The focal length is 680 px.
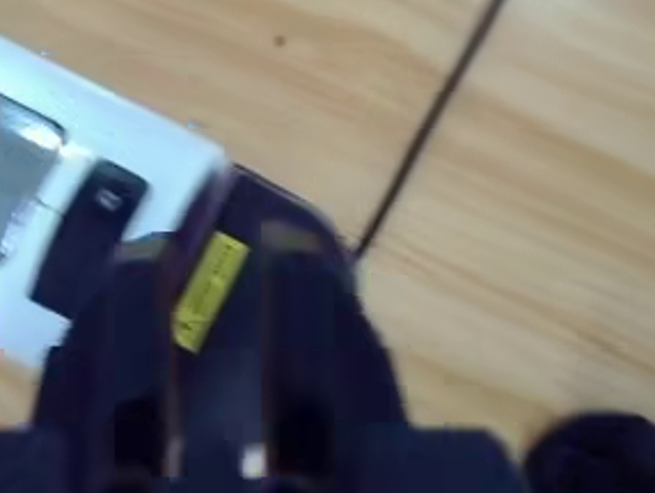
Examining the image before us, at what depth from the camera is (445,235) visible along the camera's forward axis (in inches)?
17.48

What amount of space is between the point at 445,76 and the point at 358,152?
7.5cm

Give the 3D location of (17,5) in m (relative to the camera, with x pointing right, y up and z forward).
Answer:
(-0.199, 0.157, 0.419)

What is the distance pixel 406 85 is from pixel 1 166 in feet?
1.016

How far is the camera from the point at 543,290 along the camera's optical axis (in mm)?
449

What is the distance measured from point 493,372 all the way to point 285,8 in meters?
0.265

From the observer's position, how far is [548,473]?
42.4cm

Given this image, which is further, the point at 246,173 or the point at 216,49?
the point at 216,49

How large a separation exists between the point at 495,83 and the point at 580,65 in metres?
0.056

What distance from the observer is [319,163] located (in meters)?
0.438

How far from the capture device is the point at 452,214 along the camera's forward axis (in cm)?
44.7

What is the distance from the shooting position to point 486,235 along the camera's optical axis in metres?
0.448

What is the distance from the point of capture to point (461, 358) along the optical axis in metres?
0.435

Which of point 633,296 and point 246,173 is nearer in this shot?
point 246,173

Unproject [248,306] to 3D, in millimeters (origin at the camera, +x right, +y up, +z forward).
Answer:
(-29, -22, 247)

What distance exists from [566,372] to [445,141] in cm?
16.0

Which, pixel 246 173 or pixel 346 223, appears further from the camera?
pixel 346 223

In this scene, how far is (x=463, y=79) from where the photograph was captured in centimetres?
46.0

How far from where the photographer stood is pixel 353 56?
0.451m

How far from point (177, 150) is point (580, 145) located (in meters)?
0.326

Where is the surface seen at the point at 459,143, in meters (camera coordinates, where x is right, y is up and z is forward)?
(0.081, 0.065, 0.454)
